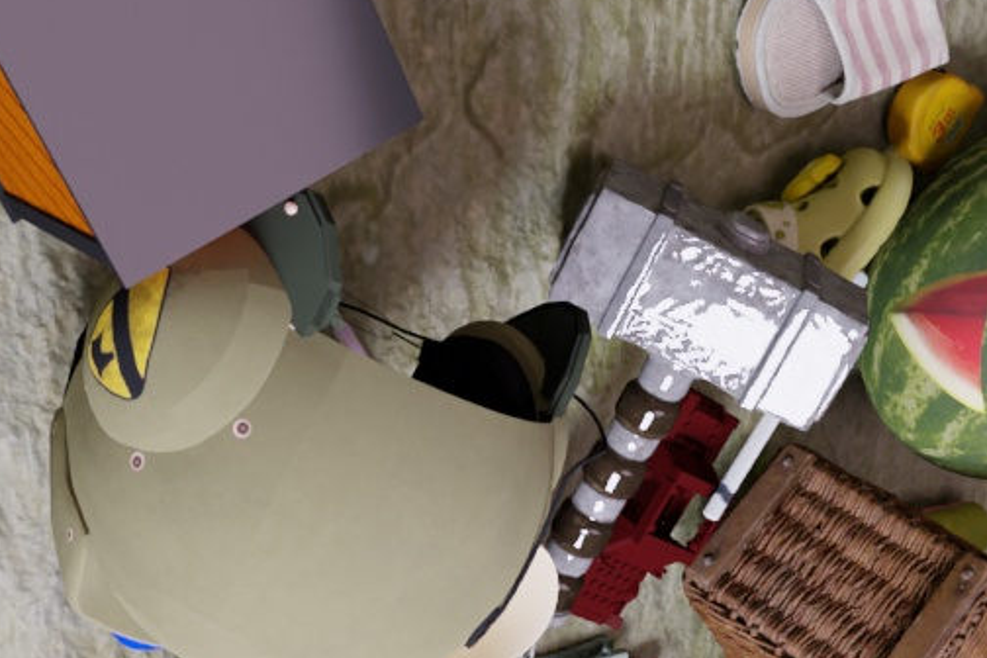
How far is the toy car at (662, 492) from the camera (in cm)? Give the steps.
Edges: (726, 409), (604, 626)
Physical span ~ 16.2 cm
Span in pixels = sqrt((726 - 604)**2 + (626 - 409)**2) = 249 px
Focal length ~ 1800 px
Depth = focal length * physical span / span in pixels = 1800 * 16.2 / 249 = 117.1 cm
